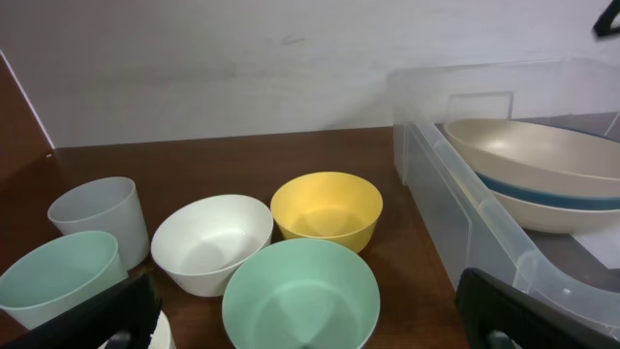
In the image, the yellow bowl at 327,204 is, relative to the white bowl at 216,232, on the right.
Gripper direction (vertical, image) to get closer to the teal bowl at 300,304: down.
For the yellow bowl at 327,204 to end up where the teal bowl at 300,304 is, the camera-frame move is 3.0 centimeters to the left, 7.9 centimeters down and 11.8 centimeters back.
Vertical direction in the photo, the white bowl at 216,232 to the teal bowl at 300,304: down.
